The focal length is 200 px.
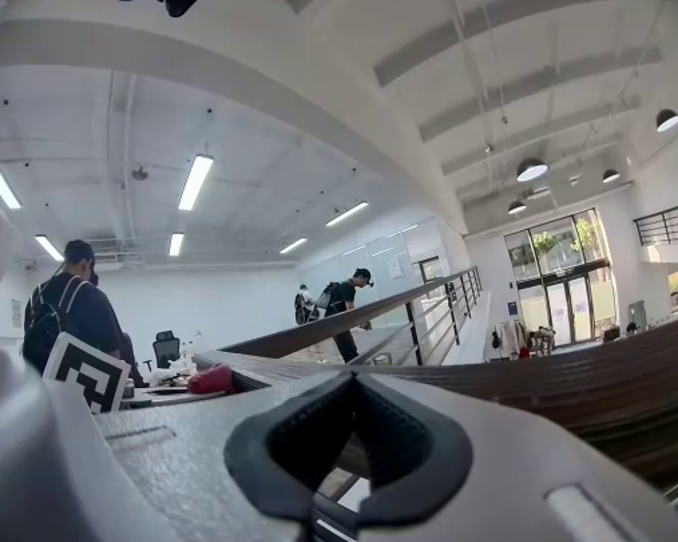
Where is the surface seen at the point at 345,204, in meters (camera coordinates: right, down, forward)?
(0.171, -1.821, 5.332)

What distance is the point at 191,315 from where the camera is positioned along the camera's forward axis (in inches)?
176.65

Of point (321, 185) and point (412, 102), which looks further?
point (321, 185)

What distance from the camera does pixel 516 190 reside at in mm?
4495

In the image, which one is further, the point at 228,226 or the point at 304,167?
the point at 228,226

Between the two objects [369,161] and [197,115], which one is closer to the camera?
[369,161]

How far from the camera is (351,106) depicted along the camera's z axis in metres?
1.286

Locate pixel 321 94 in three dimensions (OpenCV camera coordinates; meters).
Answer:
(-0.124, -1.089, 1.019)

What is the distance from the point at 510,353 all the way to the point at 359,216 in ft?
21.679

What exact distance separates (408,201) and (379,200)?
79.4 centimetres

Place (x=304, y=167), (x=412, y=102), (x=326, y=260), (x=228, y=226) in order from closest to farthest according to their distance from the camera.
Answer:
1. (x=412, y=102)
2. (x=304, y=167)
3. (x=228, y=226)
4. (x=326, y=260)

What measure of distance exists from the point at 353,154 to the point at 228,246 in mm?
4895

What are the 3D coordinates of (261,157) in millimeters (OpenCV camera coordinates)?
(-1337, -1927, 3093)

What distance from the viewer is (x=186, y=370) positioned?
1323mm

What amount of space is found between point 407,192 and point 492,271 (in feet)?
17.810

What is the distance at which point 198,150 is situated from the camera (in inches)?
97.46

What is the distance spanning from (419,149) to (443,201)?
99.9 centimetres

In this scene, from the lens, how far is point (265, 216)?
5.062 m

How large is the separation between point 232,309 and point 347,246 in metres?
3.661

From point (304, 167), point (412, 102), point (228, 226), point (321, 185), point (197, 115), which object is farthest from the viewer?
point (228, 226)

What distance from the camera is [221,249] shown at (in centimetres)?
505.3

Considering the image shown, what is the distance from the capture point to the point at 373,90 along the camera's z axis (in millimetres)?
1910

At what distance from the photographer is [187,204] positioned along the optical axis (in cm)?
240.6
